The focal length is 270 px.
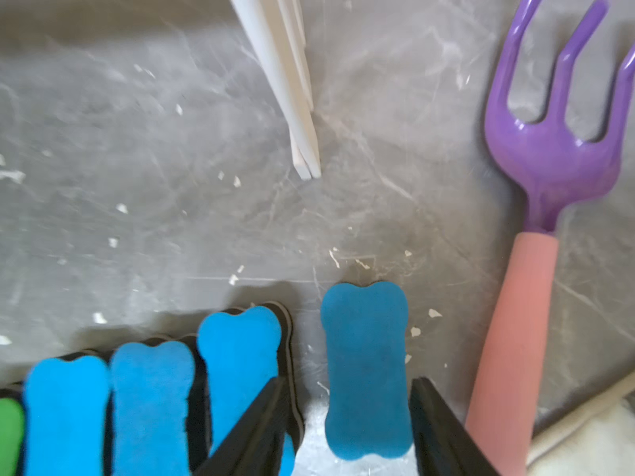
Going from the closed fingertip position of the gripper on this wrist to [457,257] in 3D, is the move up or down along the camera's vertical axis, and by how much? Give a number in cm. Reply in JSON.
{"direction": "up", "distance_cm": 4.2}

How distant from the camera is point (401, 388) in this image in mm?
110

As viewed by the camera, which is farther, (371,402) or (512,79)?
(512,79)

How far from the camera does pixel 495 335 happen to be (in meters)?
0.116

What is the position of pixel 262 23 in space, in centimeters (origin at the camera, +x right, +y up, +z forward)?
(-1.2, 4.5, 6.2)

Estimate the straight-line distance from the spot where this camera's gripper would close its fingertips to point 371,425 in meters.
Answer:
0.030

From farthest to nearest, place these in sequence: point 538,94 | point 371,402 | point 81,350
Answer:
point 81,350, point 538,94, point 371,402

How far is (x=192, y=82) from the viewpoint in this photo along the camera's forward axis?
161 mm

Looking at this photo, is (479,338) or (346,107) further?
(346,107)

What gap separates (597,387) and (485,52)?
0.172 m

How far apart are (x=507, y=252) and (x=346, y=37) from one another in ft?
0.464

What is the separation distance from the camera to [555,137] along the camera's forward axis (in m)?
0.125

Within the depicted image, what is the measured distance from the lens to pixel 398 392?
0.110m

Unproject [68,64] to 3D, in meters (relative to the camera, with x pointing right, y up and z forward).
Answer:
(-0.143, 0.093, 0.172)

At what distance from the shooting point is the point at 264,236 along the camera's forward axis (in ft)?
0.484

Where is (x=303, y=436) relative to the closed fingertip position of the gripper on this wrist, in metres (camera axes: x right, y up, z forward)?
(-0.017, -0.041, 0.040)

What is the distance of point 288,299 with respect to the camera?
0.470 feet

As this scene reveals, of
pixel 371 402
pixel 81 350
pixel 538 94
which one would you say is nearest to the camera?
pixel 371 402

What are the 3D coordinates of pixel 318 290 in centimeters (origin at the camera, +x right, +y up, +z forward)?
(0.2, -2.6, 14.1)

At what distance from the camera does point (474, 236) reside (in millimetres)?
133

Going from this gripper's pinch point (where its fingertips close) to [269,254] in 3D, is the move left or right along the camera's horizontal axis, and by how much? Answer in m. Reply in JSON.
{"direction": "left", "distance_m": 0.035}

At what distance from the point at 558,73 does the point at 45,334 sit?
0.304m

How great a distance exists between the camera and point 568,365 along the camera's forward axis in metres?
0.120

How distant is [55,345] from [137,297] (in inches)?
1.93

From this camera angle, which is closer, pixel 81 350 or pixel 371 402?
pixel 371 402

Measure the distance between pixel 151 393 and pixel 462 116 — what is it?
0.659ft

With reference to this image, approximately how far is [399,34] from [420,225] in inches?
4.01
